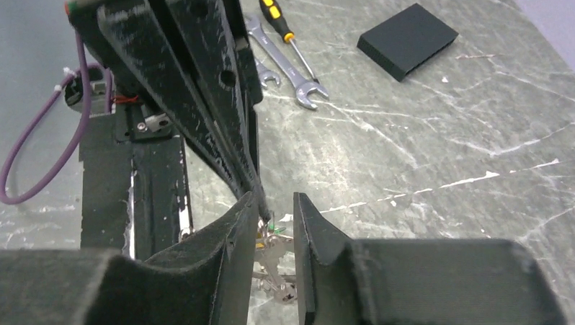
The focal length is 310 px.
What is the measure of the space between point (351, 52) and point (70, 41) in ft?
1.462

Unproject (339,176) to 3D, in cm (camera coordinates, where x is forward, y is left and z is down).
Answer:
(42.0, -6.9, 1.9)

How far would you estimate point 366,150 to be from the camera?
443 mm

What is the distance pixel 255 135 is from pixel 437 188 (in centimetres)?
31.9

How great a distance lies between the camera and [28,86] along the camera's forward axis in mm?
431

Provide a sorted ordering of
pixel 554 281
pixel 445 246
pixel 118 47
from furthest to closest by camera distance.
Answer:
pixel 554 281 → pixel 118 47 → pixel 445 246

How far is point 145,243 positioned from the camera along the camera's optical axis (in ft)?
1.155

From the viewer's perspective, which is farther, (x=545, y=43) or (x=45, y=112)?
(x=545, y=43)

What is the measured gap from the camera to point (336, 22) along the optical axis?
56.4 cm

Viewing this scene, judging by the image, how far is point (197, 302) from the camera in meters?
0.053

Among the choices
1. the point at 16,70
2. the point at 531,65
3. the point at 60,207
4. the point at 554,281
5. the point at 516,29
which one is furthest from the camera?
the point at 516,29

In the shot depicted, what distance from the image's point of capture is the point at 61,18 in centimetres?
49.5

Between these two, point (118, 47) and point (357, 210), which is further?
point (357, 210)

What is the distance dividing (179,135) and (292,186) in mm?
167

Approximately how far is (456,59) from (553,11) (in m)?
0.243

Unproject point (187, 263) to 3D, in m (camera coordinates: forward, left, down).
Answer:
(0.068, 0.022, 0.022)

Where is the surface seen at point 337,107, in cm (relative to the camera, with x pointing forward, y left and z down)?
(47.4, -7.6, -8.4)

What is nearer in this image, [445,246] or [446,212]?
[445,246]

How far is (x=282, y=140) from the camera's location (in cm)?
43.7

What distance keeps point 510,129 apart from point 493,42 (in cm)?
20.4

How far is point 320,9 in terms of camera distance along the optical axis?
0.576 m

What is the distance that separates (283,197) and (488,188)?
291 mm

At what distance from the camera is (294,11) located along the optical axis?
56.5cm
